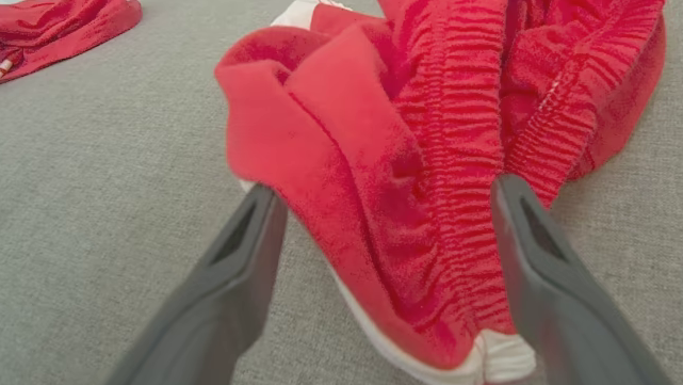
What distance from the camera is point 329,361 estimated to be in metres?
0.178

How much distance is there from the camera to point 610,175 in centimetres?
18.5

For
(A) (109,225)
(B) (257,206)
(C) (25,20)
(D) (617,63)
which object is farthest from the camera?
(C) (25,20)

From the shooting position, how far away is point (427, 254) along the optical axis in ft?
0.460

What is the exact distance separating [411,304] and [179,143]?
198 mm

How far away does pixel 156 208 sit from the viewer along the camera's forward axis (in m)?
0.264

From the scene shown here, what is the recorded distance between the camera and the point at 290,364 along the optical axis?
18.3cm

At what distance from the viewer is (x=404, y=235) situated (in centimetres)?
13.9

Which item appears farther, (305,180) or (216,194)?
(216,194)

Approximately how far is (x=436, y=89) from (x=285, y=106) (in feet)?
0.142

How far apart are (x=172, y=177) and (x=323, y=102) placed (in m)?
0.154

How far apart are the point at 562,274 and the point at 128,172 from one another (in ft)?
0.856

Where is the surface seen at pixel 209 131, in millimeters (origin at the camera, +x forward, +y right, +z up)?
(292, -71, 33)

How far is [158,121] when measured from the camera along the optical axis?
320mm

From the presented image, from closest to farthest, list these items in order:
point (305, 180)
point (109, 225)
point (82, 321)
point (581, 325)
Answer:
1. point (581, 325)
2. point (305, 180)
3. point (82, 321)
4. point (109, 225)

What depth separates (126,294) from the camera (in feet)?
0.770

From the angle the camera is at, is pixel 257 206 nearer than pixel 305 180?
Yes

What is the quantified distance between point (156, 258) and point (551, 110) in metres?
0.178

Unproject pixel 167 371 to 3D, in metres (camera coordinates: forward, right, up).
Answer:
(0.073, -0.023, -0.024)

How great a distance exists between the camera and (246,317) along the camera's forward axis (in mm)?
91

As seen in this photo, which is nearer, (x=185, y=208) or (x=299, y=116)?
(x=299, y=116)

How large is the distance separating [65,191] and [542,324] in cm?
28.9

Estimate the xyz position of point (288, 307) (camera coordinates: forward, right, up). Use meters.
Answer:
(0.198, -0.019, -0.043)
